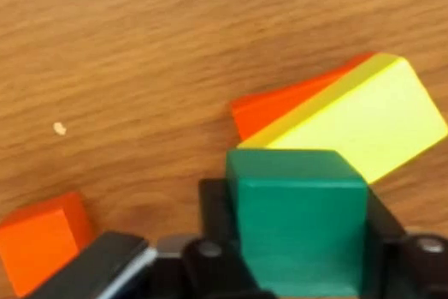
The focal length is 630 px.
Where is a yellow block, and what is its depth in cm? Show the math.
Location: (373, 119)
Edges: (317, 94), (374, 181)
Apparent span = √((374 − 317)² + (181 − 94)²) = 104 px
Actual span ≈ 3.4 cm
Distance = focal length × actual span ÷ apparent span = 630 × 3.4 ÷ 104 = 20.6 cm
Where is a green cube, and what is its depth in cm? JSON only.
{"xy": [297, 188], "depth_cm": 14.5}
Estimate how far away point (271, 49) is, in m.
0.256
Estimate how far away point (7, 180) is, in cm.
27.4
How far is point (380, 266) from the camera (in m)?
0.136
